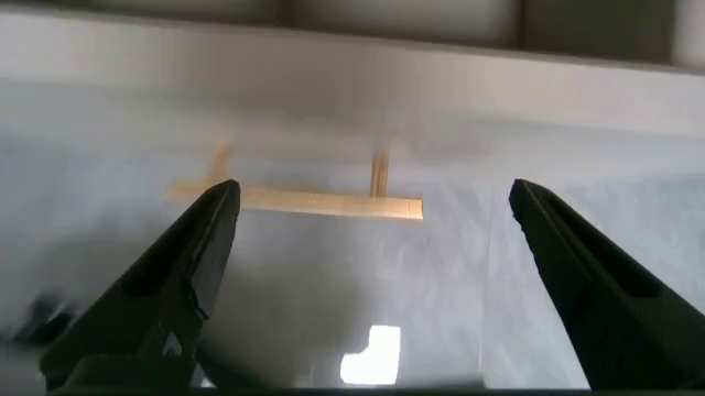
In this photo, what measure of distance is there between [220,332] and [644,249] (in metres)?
0.77

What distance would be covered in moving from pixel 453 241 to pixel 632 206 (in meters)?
0.33

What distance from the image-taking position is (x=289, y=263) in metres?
0.63

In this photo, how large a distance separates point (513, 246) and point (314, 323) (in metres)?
0.38

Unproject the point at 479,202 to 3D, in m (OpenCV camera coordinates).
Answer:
(0.225, 0.010, 0.629)

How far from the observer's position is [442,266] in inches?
25.08

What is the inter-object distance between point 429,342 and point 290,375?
0.833ft

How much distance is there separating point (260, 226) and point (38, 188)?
0.38 m

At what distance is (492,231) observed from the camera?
634mm

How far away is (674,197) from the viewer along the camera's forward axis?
0.64m

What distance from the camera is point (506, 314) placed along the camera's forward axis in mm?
642

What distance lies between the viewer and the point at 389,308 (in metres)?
0.64

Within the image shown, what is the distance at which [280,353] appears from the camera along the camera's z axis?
0.63 m

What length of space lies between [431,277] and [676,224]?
1.503ft

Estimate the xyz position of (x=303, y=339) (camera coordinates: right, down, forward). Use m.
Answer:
(-0.084, 0.250, 0.630)

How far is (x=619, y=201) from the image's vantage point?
2.088ft

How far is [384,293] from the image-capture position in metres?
0.64

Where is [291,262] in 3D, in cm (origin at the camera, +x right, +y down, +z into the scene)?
(-10.5, 11.4, 62.9)
